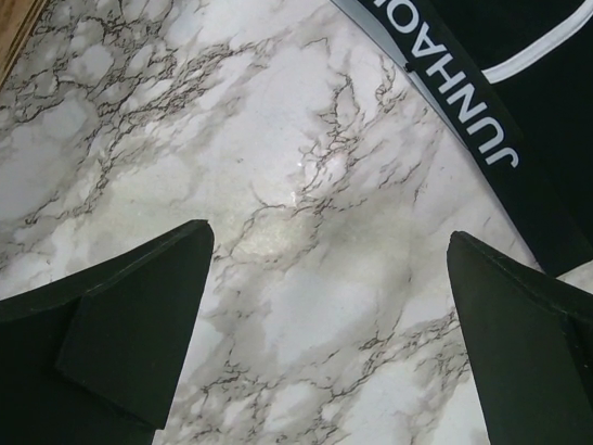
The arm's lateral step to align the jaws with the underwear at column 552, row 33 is 131 millimetres to the right.
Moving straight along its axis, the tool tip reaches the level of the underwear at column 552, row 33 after 145 millimetres.
